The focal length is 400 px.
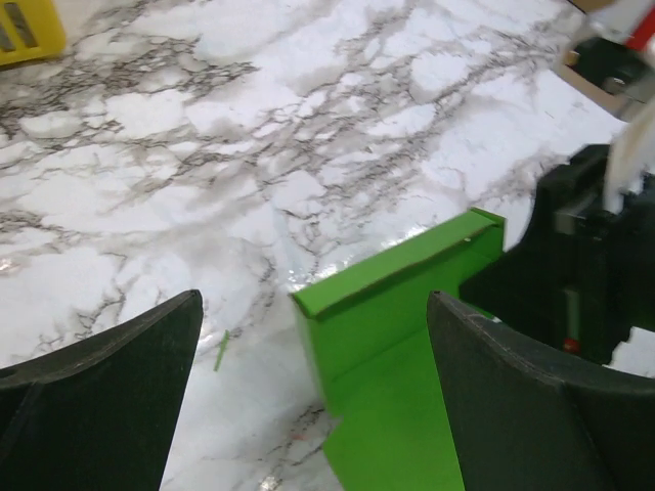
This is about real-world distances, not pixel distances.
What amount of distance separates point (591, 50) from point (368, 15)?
29.2cm

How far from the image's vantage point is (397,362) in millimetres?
250

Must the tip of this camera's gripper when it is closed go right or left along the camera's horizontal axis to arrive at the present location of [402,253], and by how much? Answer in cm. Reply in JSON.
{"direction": "right", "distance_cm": 4.6}

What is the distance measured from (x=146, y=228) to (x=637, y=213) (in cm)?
28.6

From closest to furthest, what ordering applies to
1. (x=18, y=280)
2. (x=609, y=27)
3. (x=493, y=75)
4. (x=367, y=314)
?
(x=609, y=27), (x=367, y=314), (x=18, y=280), (x=493, y=75)

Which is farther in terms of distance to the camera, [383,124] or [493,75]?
[493,75]

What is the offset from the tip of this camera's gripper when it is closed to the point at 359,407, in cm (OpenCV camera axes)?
(2.4, 7.3, 8.4)

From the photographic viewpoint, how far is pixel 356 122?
0.35 meters

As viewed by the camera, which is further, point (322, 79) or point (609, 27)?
point (322, 79)

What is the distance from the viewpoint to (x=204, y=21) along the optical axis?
347mm

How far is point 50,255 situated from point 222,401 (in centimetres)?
15.3

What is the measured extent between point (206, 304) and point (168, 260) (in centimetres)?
4.2

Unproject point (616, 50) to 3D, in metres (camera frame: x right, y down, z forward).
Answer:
(0.102, -0.071, 0.141)

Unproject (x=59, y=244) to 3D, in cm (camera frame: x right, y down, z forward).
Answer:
(-18.5, -0.4, 27.2)

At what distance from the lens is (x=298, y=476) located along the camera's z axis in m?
0.26

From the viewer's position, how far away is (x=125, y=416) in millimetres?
95

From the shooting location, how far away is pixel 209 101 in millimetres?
326

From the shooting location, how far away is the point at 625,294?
16.7cm

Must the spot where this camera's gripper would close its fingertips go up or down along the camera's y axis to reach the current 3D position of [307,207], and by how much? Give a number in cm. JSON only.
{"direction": "up", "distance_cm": 5.3}

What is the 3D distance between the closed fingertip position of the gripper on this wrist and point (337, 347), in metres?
0.09

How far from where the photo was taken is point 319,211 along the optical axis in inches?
12.53

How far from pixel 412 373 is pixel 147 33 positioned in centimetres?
34.0

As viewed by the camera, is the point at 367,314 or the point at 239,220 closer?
the point at 367,314

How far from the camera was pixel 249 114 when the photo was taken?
33.0cm

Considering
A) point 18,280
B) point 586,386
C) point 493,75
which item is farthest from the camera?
point 493,75

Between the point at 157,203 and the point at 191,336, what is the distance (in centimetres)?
18.6

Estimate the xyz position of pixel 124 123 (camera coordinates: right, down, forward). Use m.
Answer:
(-0.158, -0.098, 0.306)
